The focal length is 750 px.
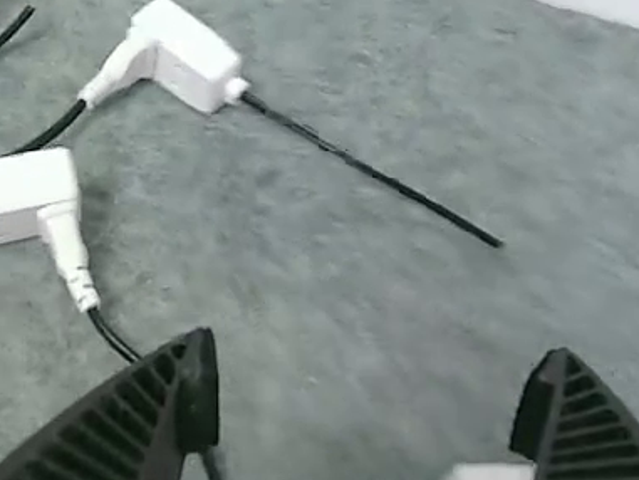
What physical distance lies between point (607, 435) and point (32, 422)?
7.40 inches

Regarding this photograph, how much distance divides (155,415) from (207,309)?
16.1 centimetres

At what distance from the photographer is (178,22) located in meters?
0.31

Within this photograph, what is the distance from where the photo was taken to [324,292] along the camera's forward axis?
28.2 centimetres

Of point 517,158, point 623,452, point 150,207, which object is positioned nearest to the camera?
point 623,452

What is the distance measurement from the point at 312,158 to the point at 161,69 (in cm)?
7.5

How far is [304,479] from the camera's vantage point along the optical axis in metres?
0.25

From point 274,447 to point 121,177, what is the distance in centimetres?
11.9

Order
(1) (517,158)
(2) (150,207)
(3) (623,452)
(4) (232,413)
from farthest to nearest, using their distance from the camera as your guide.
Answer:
(1) (517,158) > (2) (150,207) > (4) (232,413) > (3) (623,452)

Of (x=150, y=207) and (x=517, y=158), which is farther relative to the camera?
(x=517, y=158)

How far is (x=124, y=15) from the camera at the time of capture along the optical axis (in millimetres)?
340

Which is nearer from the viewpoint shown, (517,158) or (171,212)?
(171,212)

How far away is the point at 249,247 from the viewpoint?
286 mm

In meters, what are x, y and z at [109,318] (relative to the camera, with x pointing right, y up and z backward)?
(-0.073, -0.027, -0.260)

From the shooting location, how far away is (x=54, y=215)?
10.00 inches

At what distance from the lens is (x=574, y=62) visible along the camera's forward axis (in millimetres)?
384

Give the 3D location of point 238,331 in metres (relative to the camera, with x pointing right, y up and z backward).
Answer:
(-0.029, -0.032, -0.267)

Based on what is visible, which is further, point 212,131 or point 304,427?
point 212,131

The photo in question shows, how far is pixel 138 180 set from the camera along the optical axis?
292mm

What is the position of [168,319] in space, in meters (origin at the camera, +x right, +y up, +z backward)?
(-0.053, -0.028, -0.264)

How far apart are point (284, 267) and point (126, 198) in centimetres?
6.6

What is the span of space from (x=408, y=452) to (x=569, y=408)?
15.6cm

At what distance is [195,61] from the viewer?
1.022ft
